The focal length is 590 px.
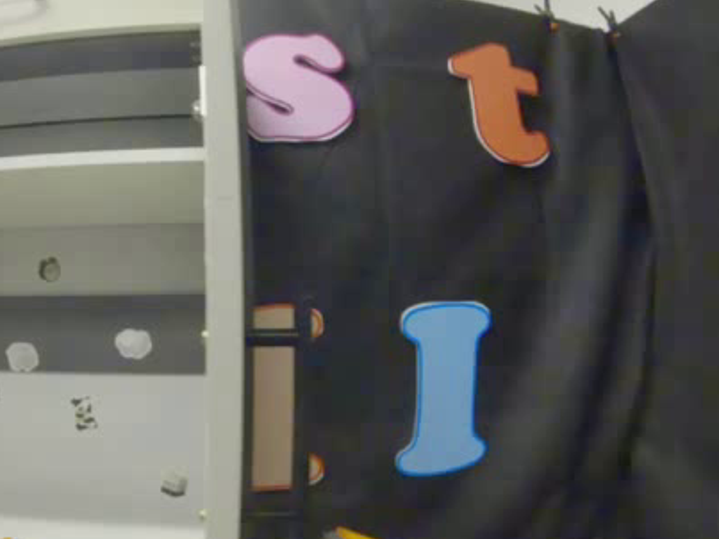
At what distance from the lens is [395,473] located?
918 millimetres

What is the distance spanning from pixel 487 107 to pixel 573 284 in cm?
40.0

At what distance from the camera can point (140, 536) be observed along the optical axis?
58.6cm

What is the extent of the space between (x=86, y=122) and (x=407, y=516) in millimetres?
906

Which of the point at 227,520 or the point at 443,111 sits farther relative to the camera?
the point at 443,111

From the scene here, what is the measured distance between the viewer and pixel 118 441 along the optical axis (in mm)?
705

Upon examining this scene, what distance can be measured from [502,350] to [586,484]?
373 mm

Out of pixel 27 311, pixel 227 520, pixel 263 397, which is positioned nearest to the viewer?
pixel 227 520

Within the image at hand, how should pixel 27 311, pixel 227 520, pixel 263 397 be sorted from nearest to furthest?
pixel 227 520 → pixel 27 311 → pixel 263 397

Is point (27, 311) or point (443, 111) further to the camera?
point (443, 111)

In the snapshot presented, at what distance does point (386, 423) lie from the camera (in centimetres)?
92.2

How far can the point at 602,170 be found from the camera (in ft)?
3.62

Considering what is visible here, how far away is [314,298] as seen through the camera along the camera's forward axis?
2.981 ft

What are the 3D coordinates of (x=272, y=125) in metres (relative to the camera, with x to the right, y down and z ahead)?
(-0.135, -0.273, 0.927)

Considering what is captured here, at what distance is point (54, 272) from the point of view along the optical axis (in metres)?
0.72

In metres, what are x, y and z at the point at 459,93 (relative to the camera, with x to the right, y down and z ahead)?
(0.210, -0.372, 1.045)

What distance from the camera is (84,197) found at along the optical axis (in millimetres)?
599

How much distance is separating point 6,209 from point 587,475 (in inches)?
44.71

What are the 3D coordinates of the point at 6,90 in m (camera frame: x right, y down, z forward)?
(-0.433, -0.279, 0.603)

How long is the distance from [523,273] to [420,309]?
22.1cm

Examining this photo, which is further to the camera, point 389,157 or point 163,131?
point 389,157

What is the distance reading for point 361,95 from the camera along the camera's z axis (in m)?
0.98

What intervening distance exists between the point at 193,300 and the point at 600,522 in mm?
959
